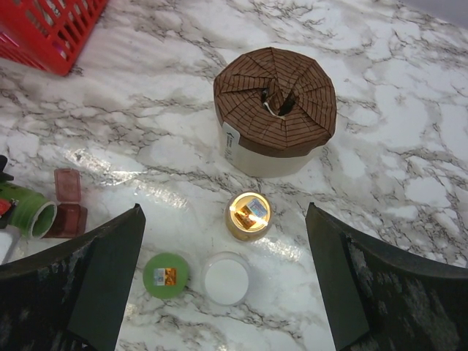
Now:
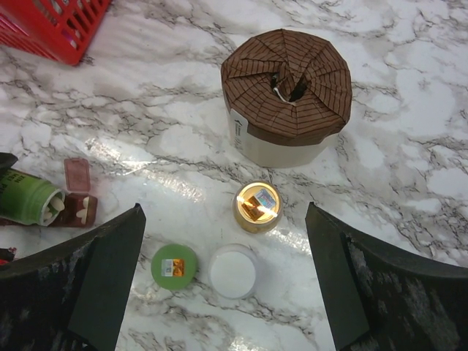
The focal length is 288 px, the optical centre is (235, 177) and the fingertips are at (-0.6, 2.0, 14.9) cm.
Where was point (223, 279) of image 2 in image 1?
[217, 286]
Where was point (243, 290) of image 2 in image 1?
[237, 297]
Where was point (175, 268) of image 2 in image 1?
[167, 277]
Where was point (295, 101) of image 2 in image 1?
[284, 115]
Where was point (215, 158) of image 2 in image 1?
[205, 168]
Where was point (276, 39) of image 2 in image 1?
[265, 56]
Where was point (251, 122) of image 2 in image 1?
[242, 135]
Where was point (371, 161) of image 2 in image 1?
[354, 171]
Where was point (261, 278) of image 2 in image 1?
[252, 284]
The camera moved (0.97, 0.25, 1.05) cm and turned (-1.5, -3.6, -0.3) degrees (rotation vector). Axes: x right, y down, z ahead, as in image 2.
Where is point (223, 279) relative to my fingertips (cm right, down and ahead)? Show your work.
Match in image 1: (217, 286)
Lens distortion: small
Corrected for the turn = (217, 286) rotated by (1.5, 3.6, 0.3) degrees = (235, 277)
Disparity in x = 235 - 223 = 12 px
Pixels from centre = 235 - 235 = 0 px
Depth = (focal length * move right - pixels from centre * move ahead) / disparity = (288 * 0.97 - 0 * 1.05) / 12 = (279.36 - 0) / 12 = 279.36 / 12 = 23.3 cm
Right of the camera = (x - centre x) * depth / focal length = (223 - 235) * 23.3 / 288 = -1.0 cm
Down from the camera = (y - centre y) * depth / focal length = (279 - 177) * 23.3 / 288 = 8.3 cm
Offset = (right, down, depth) - fingertips = (-1.0, 8.3, 23.3) - (-0.6, 2.0, 14.9) = (-0.4, 6.3, 8.4) cm
Is that point where the fingertips would close? no
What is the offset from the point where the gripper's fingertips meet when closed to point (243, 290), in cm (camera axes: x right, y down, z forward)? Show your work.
Match in image 1: (237, 297)
Lens distortion: small, but the parallax is too slight for a reliable depth
Estimated depth: about 24.0 cm
Right of the camera = (x - centre x) * depth / focal length = (243 - 235) * 24.0 / 288 = 0.7 cm
Down from the camera = (y - centre y) * depth / focal length = (290 - 177) * 24.0 / 288 = 9.4 cm
Offset = (right, down, depth) - fingertips = (0.7, 9.4, 24.0) - (-0.6, 2.0, 14.9) = (1.3, 7.4, 9.1) cm
Is that point where the fingertips would close? no
